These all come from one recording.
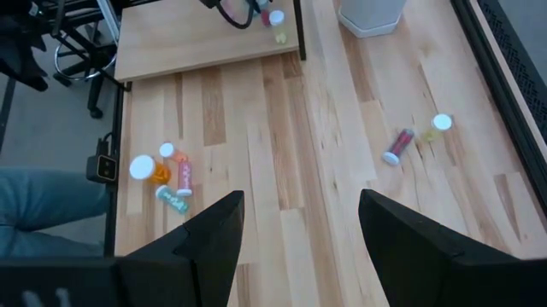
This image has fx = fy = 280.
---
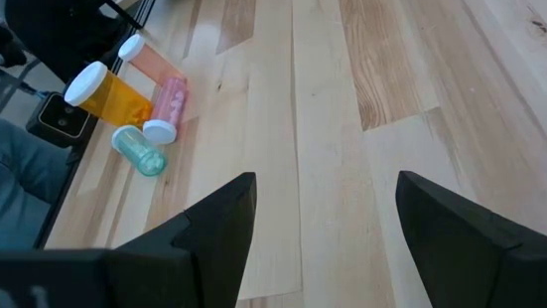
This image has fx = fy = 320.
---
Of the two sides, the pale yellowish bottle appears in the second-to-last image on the right.
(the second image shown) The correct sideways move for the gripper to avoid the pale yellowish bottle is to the right.
